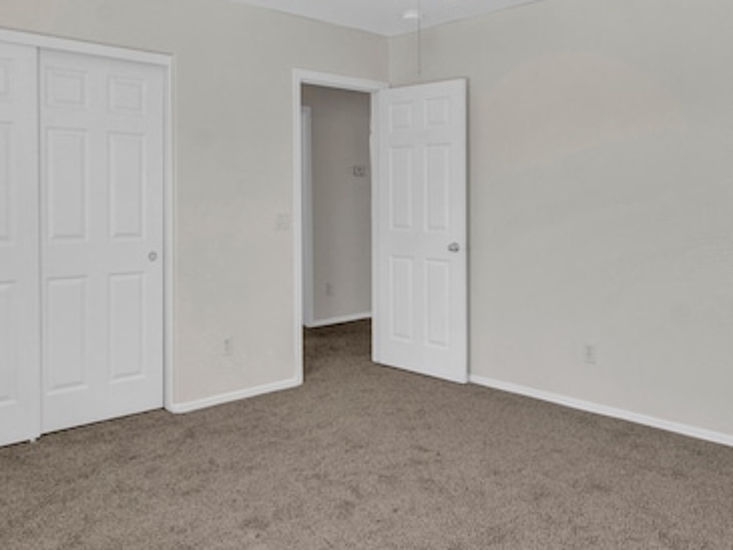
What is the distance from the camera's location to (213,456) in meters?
3.50

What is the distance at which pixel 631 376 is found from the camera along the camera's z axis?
4027 millimetres

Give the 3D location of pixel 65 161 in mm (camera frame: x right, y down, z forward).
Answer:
(-1607, -610, 3673)

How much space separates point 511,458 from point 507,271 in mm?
1418

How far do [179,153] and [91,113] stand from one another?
20.9 inches

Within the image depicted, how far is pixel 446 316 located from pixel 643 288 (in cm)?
136

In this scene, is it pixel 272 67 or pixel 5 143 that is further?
pixel 272 67

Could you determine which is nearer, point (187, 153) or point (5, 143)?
point (5, 143)

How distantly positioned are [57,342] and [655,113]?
11.3 feet

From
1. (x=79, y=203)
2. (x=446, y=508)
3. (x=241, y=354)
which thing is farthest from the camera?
(x=241, y=354)

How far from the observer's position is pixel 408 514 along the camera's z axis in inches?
114

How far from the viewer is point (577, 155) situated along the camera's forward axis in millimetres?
4122

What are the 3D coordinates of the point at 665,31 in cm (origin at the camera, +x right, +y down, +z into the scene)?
(161, -132, 367)

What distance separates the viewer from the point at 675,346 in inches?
150

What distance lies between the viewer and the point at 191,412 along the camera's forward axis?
4.17 metres

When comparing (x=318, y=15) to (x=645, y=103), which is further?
(x=318, y=15)

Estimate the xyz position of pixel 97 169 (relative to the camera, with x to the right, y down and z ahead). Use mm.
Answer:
(-1480, -584, 3791)

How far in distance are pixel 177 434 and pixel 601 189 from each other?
272 centimetres

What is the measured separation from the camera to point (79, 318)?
3830 millimetres

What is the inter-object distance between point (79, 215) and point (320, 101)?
3469 mm

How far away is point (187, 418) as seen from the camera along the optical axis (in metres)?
4.06

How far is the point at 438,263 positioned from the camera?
4.85 meters

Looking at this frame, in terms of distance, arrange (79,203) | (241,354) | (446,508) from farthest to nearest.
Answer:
1. (241,354)
2. (79,203)
3. (446,508)
